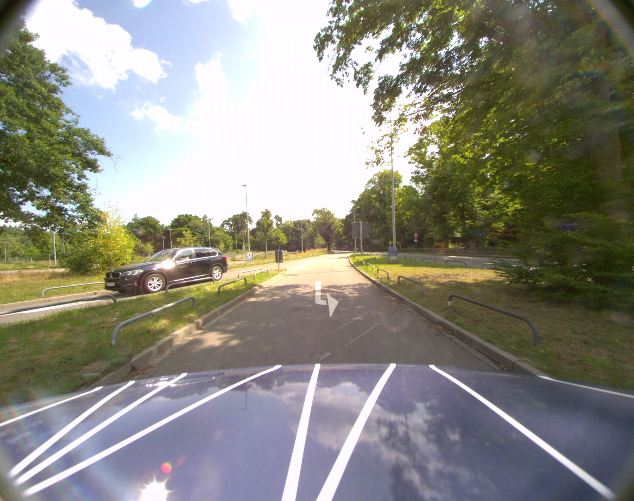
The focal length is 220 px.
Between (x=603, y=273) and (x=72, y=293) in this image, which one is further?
(x=72, y=293)

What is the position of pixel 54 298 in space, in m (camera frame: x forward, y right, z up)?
(8.48, -10.05, -1.74)

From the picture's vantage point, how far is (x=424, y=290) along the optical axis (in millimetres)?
7047

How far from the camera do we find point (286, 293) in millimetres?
7973

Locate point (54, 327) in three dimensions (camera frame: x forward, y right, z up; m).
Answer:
(4.31, -5.11, -1.45)

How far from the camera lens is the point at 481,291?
21.0ft

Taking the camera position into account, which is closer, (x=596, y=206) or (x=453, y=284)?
(x=596, y=206)

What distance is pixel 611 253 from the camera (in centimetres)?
353

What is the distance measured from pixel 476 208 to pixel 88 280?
36.1 m

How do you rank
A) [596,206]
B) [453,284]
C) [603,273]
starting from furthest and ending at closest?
[453,284], [596,206], [603,273]

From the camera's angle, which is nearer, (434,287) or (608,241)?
(608,241)

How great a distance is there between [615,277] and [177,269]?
39.4ft

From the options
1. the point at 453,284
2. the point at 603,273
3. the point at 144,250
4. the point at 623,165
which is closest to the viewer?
the point at 603,273

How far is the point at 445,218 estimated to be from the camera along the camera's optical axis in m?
36.9

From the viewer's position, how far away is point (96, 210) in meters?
16.5

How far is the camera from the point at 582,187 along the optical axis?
4695mm

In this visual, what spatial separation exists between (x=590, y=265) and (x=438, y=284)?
4.00 metres

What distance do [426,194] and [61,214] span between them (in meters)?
37.5

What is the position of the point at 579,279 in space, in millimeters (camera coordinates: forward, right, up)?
(4056, 4763, -487)

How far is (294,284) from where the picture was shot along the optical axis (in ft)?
32.8

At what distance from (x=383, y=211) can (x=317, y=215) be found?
87.2 feet

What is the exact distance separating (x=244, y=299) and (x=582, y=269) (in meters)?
7.65

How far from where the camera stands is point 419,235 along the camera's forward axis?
4879cm
